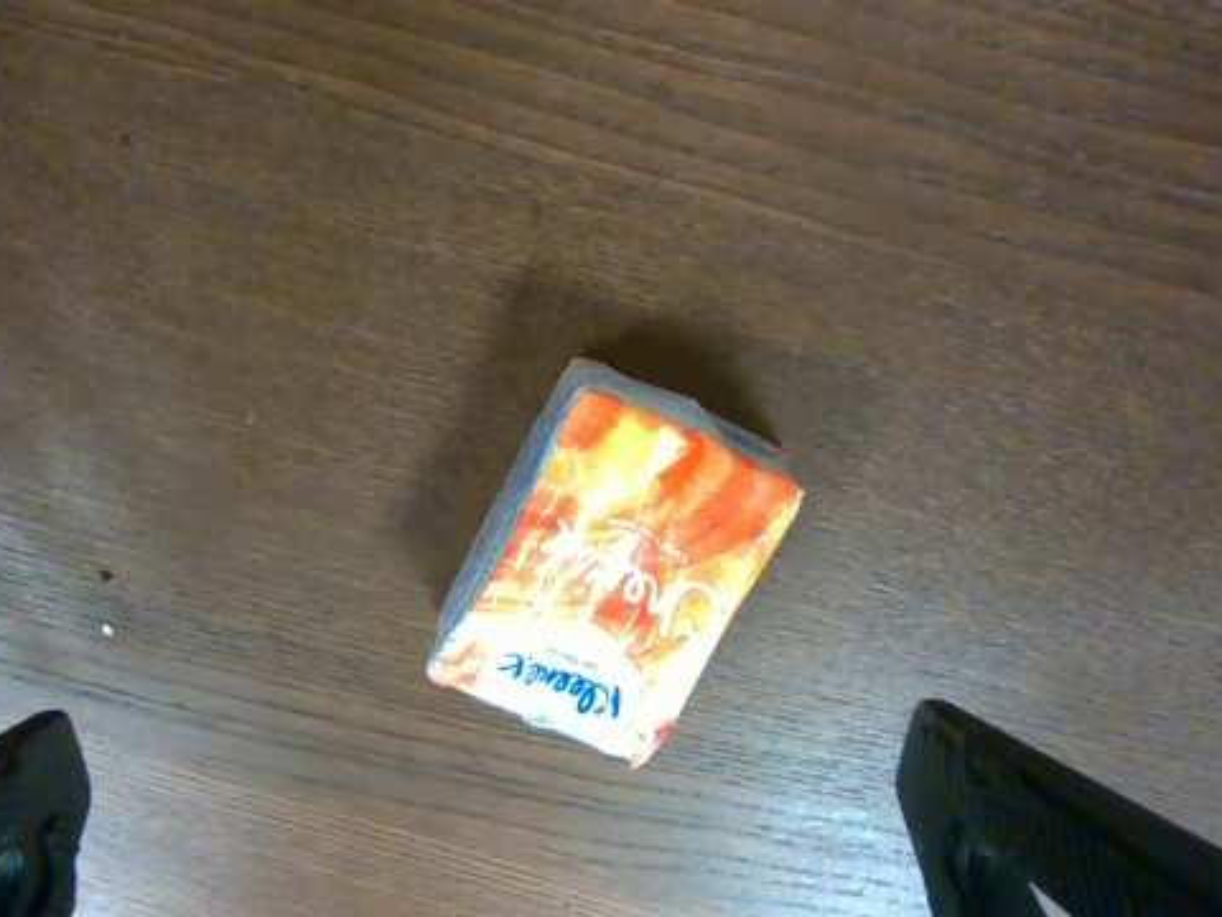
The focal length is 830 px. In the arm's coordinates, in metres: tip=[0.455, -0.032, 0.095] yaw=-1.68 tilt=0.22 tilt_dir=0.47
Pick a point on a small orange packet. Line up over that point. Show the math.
Small orange packet: at (640, 518)
Where the gripper would land: (539, 526)
Offset right in the picture: about 0.021 m
Offset up in the picture: about 0.002 m
Picture right, in the arm's axes = (cos(yaw), sin(yaw)) = (cos(-1.68), sin(-1.68)) = (-0.109, -0.994)
Picture up, in the arm's axes = (-sin(yaw), cos(yaw)) = (0.994, -0.109)
Move = offset right * picture right + offset up * picture up = 0.021 * (-0.109, -0.994) + 0.002 * (0.994, -0.109) = (0.000, -0.021) m
Goal = tip + move = (0.455, -0.032) + (0.000, -0.021) = (0.455, -0.053) m
Distance to move = sqrt(0.000^2 + (-0.021)^2) = 0.021 m
Lined up already (within 0.02 m)? 0.021 >= 0.02, so no
